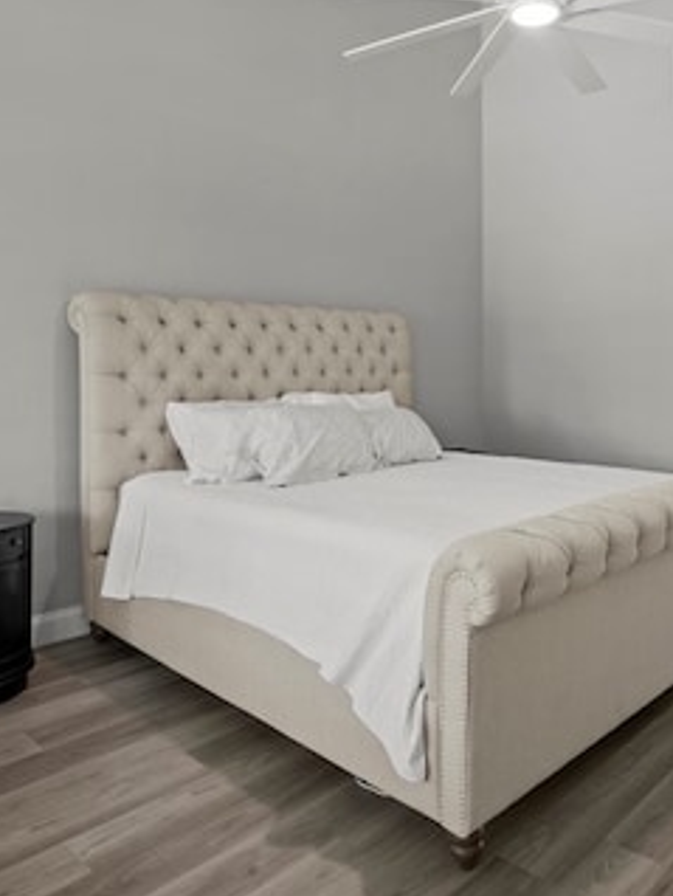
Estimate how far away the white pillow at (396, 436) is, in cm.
355.9
